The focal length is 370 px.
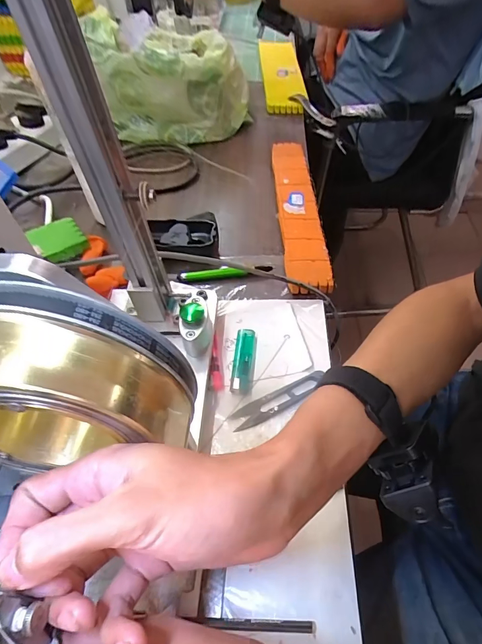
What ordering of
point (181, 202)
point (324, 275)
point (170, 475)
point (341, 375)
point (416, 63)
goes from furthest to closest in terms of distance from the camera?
1. point (416, 63)
2. point (181, 202)
3. point (324, 275)
4. point (341, 375)
5. point (170, 475)

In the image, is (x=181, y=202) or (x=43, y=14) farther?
(x=181, y=202)

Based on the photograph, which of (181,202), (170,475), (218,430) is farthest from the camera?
(181,202)

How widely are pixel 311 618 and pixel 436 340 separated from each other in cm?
22.6

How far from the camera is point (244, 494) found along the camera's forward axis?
0.14 meters

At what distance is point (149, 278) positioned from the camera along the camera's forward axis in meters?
0.38

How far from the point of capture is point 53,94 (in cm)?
28.4

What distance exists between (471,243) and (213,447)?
5.688 ft

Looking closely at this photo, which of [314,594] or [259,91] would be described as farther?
[259,91]

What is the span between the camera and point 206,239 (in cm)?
53.3

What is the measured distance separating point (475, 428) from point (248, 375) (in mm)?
257

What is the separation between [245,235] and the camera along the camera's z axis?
54.1 cm

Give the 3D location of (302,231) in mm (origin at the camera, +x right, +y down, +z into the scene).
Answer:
(86, -112, 518)

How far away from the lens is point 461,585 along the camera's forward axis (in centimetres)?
31.0

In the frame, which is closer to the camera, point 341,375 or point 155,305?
point 341,375

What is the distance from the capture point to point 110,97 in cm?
68.3

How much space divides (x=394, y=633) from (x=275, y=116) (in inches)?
32.94

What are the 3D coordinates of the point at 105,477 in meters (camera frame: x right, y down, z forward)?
(-0.059, 0.070, 0.163)

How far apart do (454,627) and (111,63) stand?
859mm

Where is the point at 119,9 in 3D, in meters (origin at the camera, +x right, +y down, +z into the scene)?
(-0.232, -0.623, 0.974)

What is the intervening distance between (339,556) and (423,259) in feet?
5.29

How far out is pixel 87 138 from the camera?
30.1cm

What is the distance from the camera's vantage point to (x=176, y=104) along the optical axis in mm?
696
